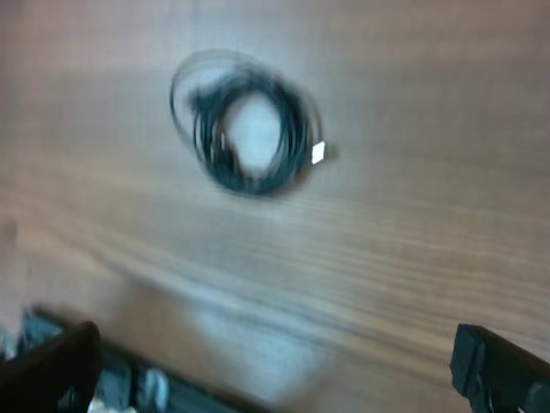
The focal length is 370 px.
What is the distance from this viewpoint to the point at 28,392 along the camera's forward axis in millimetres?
69

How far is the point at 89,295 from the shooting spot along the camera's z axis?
51.2 cm

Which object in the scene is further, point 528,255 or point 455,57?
point 455,57

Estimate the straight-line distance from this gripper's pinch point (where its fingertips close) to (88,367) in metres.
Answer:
0.047

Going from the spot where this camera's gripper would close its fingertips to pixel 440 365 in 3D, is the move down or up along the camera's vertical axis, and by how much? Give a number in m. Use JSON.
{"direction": "down", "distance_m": 0.096}

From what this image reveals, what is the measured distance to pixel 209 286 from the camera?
414mm

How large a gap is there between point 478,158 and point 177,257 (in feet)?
1.069

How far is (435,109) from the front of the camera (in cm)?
30.1

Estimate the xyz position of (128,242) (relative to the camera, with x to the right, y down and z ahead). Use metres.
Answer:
(-0.184, 0.046, 0.473)

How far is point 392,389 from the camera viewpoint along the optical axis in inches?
12.63

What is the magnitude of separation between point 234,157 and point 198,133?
0.056 m

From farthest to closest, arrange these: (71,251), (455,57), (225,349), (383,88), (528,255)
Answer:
1. (71,251)
2. (225,349)
3. (383,88)
4. (455,57)
5. (528,255)

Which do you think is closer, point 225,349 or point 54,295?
point 225,349

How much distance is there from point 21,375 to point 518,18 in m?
0.352

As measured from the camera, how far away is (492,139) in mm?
282

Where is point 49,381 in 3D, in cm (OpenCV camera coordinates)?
(-4.5, 3.5, 7.5)

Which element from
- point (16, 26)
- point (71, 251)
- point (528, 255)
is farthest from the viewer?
point (16, 26)

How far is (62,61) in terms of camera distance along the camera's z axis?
0.535m

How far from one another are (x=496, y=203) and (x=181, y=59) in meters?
0.356

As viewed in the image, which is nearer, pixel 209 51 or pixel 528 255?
pixel 528 255

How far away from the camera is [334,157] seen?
1.124ft

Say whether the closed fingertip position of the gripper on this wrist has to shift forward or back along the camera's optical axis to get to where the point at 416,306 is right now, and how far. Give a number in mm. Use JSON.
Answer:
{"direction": "forward", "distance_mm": 215}

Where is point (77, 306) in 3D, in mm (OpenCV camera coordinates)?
(-277, 141, 526)

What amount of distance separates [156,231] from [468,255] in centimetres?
33.6

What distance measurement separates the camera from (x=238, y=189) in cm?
38.9

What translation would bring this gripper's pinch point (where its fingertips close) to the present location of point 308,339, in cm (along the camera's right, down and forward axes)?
(3.1, 9.3, 26.3)

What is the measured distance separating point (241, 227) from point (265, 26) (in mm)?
207
